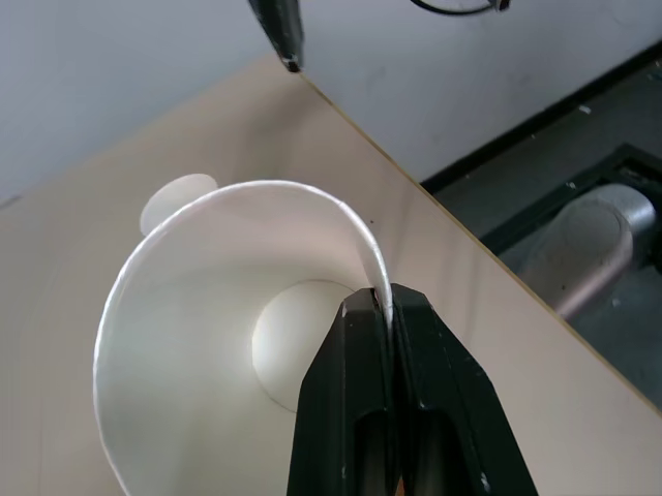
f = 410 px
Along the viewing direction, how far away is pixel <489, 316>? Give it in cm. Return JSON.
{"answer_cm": 28.8}
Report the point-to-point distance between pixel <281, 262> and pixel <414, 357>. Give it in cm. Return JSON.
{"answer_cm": 8.2}
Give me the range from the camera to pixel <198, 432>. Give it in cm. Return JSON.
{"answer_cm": 11.5}
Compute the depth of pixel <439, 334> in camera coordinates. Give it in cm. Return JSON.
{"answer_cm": 7.1}
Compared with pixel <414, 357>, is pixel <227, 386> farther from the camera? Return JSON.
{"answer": true}
